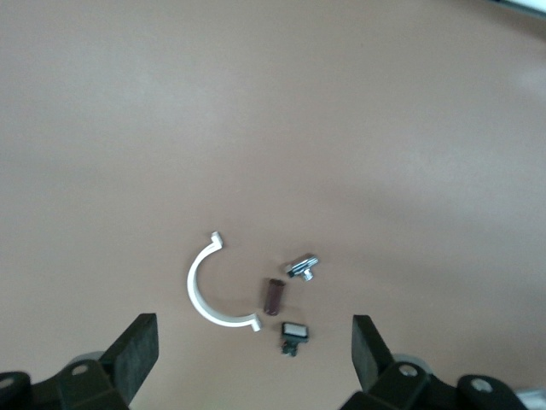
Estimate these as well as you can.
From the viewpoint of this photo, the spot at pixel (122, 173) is 0.58 m away.
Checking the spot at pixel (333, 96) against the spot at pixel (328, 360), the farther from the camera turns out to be the spot at pixel (328, 360).
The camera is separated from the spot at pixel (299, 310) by 0.63 m.
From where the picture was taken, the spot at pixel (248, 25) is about 0.53 m away.
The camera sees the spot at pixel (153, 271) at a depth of 0.61 m.
